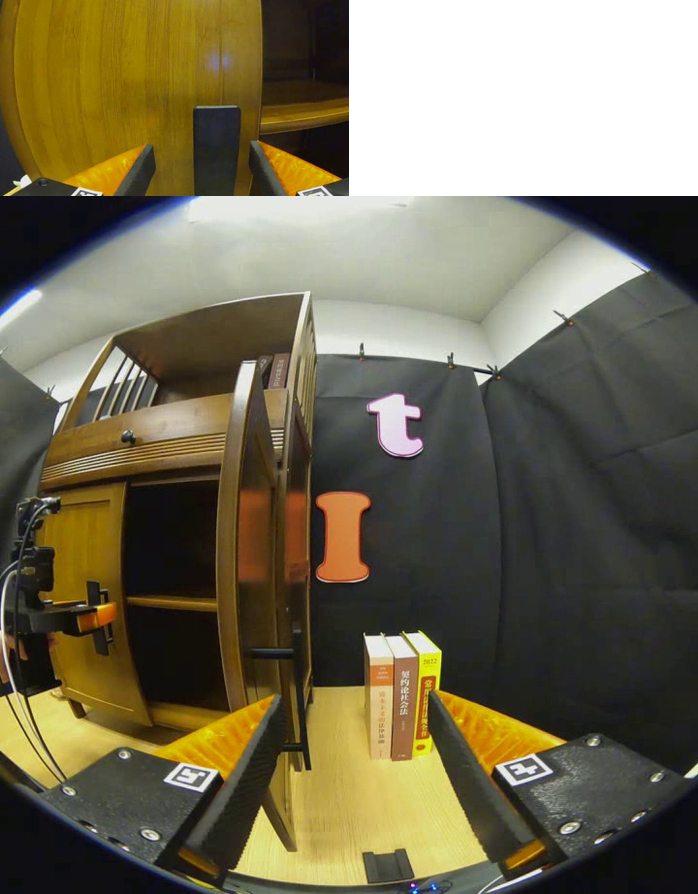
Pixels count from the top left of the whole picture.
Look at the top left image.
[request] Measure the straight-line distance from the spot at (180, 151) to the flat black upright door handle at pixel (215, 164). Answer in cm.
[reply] 3.9 cm.
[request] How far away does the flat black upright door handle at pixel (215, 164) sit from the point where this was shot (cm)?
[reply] 13.7 cm.
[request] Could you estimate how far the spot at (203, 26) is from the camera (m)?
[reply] 0.138 m.
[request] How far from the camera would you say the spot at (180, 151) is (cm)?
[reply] 16.7 cm.
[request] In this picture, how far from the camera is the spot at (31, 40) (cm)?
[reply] 15.2 cm.
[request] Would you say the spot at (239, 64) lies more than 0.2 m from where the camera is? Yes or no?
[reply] No.
